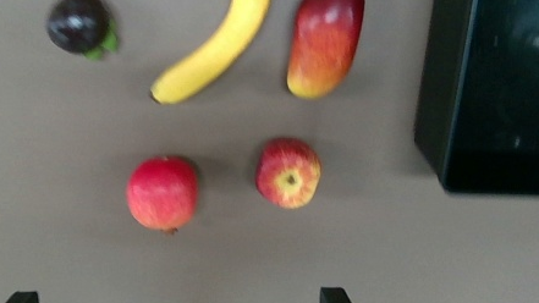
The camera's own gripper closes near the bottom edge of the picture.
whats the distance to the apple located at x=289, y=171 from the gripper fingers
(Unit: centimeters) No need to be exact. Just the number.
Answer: 32
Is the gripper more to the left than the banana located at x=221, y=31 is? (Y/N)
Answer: Y
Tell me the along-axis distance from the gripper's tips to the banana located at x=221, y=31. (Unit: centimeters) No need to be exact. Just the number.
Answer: 31
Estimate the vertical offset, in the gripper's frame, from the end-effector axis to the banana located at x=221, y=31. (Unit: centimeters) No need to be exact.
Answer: up: 12
